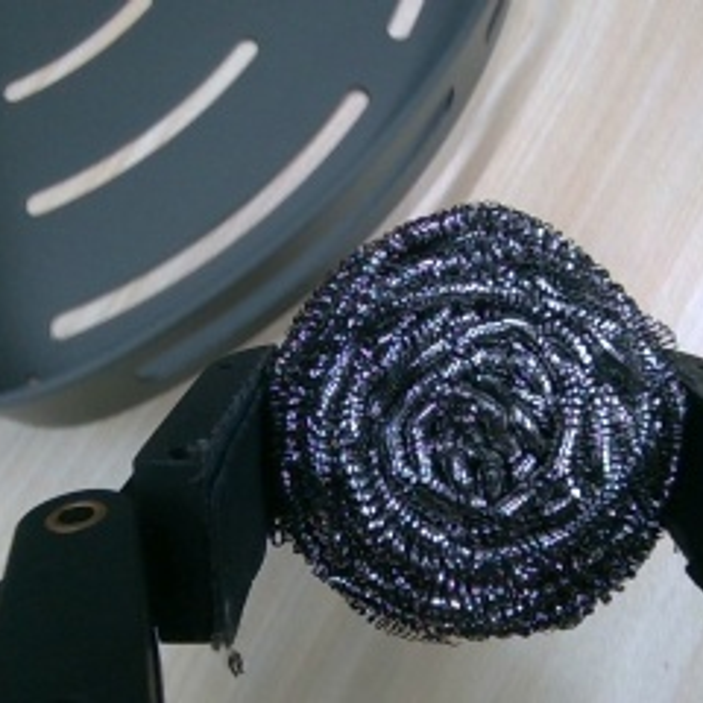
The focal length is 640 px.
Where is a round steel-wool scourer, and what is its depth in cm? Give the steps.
Pixel: (478, 393)
Opposite edges: (320, 288), (622, 578)
Span in pixels = sqrt((622 - 320)**2 + (578 - 288)**2) = 419 px
Physical span ~ 5.6 cm
Depth = focal length * physical span / span in pixels = 640 * 5.6 / 419 = 8.6 cm
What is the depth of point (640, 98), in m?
0.20
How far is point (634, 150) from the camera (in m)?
0.20
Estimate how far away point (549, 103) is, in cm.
19.9
